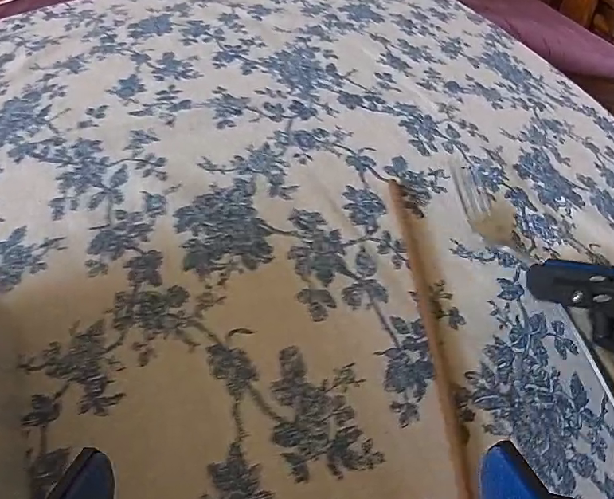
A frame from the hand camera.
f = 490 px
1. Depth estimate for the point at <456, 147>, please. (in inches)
13.1 inches
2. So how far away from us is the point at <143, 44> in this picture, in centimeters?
40.9 centimeters
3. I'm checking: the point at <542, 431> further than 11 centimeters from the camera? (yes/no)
yes
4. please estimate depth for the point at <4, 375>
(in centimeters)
15.8 centimeters
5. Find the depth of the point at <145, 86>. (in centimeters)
35.0 centimeters
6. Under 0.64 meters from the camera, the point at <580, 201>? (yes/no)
yes
